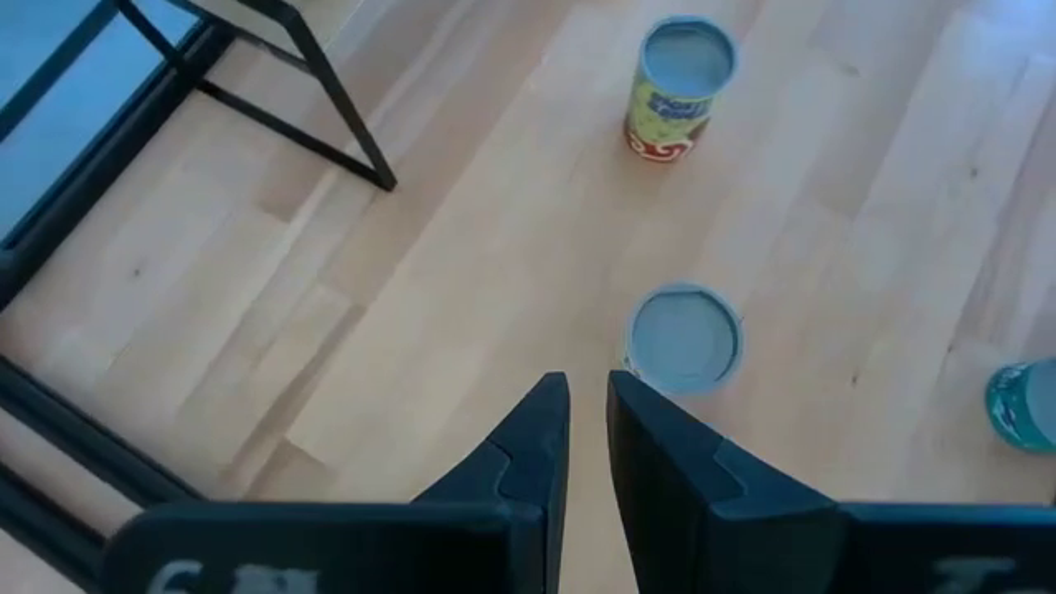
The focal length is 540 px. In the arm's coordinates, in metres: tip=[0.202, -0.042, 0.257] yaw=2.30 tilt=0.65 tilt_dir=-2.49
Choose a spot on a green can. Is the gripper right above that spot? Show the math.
Green can: pixel (687, 56)
Spot straight below the gripper: (525, 447)
Gap right in the image ≈ 0.103 m
Gap up in the image ≈ 0.247 m
Image right, in the arm's axes = (cos(yaw), sin(yaw)) = (cos(2.30), sin(2.30)) = (-0.666, 0.746)
Image up, in the arm's axes = (-sin(yaw), cos(yaw)) = (-0.746, -0.666)
Move = gap right * image right + gap up * image up = 0.103 * (-0.666, 0.746) + 0.247 * (-0.746, -0.666) = (-0.253, -0.088) m
Goal = tip + move = (0.202, -0.042) + (-0.253, -0.088) = (-0.051, -0.130) m
Distance to move = sqrt((-0.253)^2 + (-0.088)^2) = 0.268 m
Lined up (within 0.02 m)? 0.268 >= 0.02, so no
